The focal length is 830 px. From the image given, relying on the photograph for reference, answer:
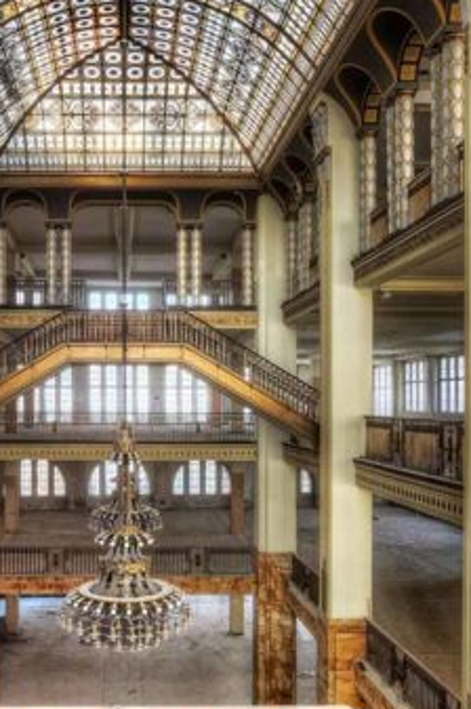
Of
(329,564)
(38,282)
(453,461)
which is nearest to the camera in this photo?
(453,461)

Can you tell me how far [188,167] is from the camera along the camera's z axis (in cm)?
2136

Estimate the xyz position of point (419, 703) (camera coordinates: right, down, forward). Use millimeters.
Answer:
(2585, 4934, 11698)

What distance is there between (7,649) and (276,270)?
1204 cm

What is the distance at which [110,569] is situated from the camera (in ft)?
19.5

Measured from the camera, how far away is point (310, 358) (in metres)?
33.5

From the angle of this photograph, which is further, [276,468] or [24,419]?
[24,419]

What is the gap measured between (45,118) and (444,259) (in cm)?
1167

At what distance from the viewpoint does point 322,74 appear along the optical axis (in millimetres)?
15486

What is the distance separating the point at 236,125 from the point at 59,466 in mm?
11847

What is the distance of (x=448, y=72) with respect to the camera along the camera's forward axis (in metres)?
11.7

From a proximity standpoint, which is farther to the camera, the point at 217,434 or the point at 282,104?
the point at 217,434

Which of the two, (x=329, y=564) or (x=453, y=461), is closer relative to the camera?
(x=453, y=461)

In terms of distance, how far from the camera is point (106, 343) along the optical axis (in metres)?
16.6

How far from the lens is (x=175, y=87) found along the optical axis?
20.7 metres

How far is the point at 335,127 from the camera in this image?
15956 mm

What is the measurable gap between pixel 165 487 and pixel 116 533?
67.4ft

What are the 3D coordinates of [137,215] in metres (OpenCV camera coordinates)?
(-2.74, -3.76, 23.39)

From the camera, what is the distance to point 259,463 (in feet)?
64.6

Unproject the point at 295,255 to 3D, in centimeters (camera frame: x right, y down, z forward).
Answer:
(134, -226, 2036)

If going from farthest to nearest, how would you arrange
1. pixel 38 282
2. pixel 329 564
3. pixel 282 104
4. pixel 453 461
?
pixel 38 282 > pixel 282 104 > pixel 329 564 > pixel 453 461

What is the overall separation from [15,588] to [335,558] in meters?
8.10

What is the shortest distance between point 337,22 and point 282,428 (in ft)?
23.9
